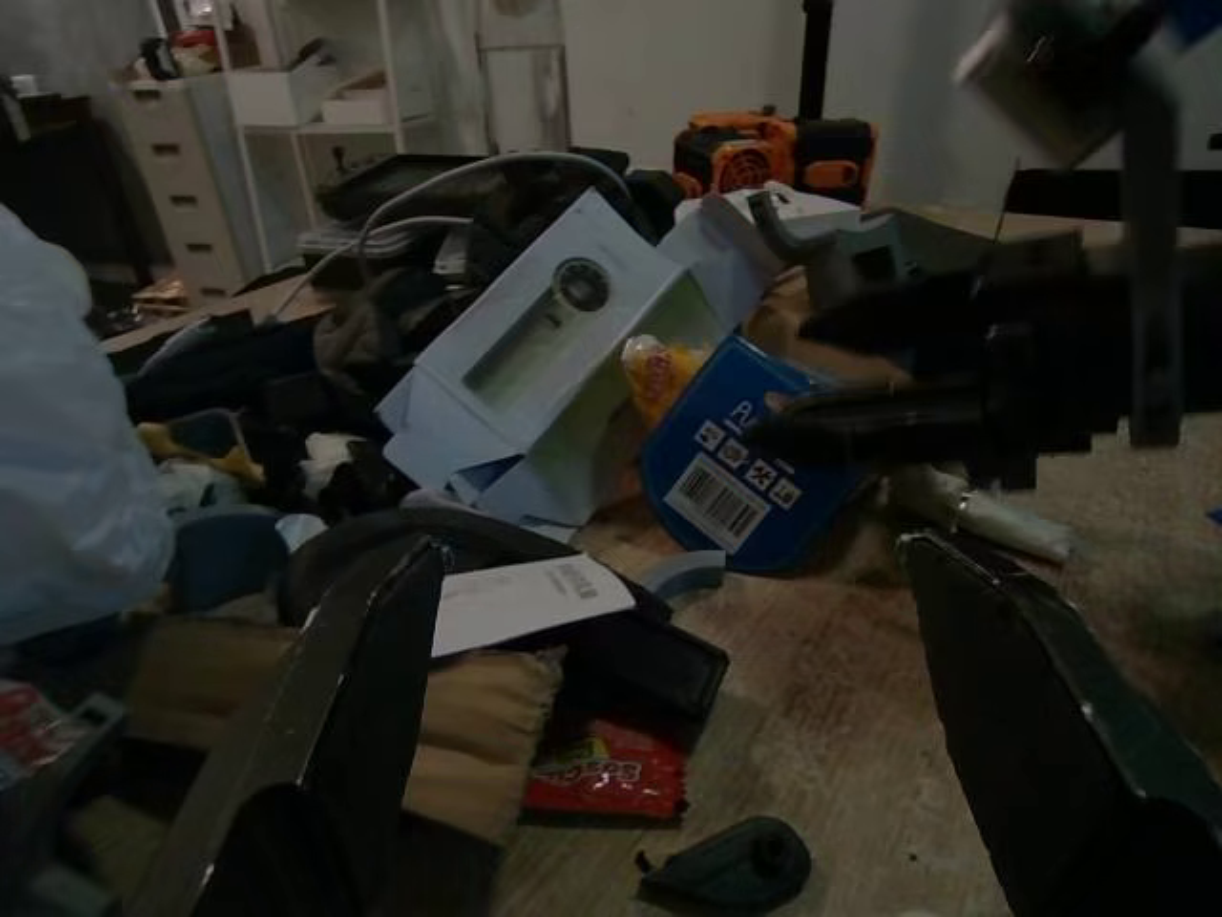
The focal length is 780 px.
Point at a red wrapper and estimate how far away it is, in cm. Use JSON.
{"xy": [606, 772], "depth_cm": 21.0}
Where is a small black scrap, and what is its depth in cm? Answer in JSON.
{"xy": [726, 864], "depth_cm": 18.9}
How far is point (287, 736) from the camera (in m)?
0.07
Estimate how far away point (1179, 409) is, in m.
0.21
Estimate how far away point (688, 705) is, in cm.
22.1
